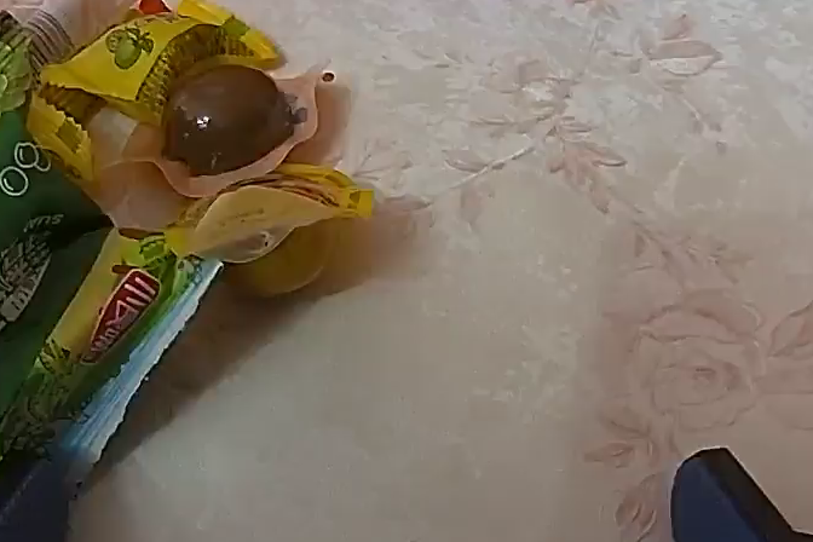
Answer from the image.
**Question:** Does a rightward nudge carry the yellow packet @ (234,228) away from the centre or toward the centre of the image?
**Answer:** Toward the centre.

**Question:** Which half of the photo would a careless crop have to discard to lose the dark round snack, left or right?
**Answer:** Left.

**Question:** Moving sideways at a steady speed, the dark round snack would exit the picture quickest by heading which way, left or right?
**Answer:** Left.

**Question:** Panning which way, left or right, would be a mistake if you want the yellow packet @ (234,228) centred in the shot?
**Answer:** Right.

